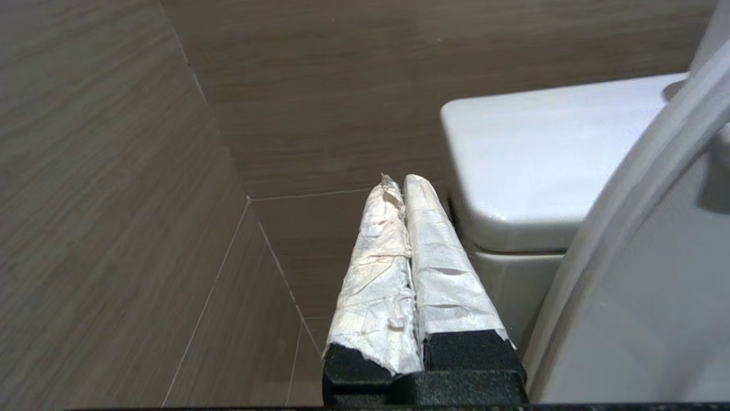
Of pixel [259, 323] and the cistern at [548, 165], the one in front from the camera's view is the cistern at [548, 165].
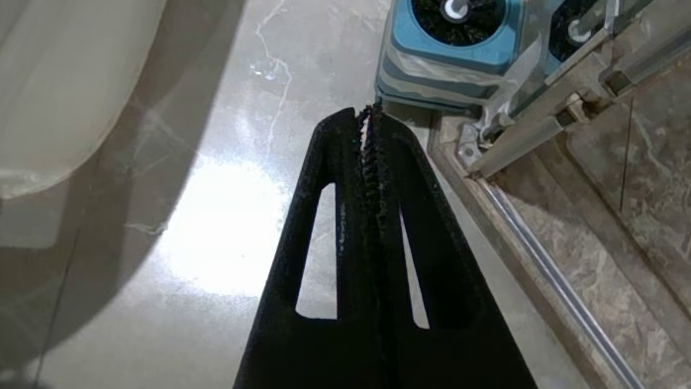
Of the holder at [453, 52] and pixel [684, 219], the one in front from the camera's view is the holder at [453, 52].
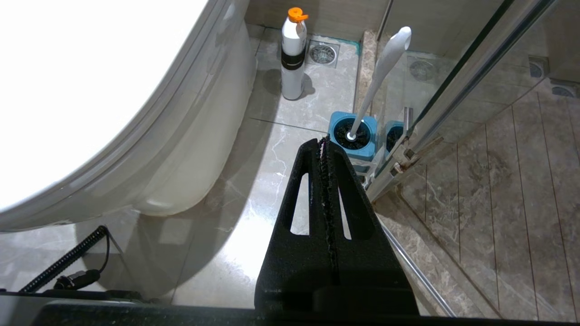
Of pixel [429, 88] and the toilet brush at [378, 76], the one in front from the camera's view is the toilet brush at [378, 76].
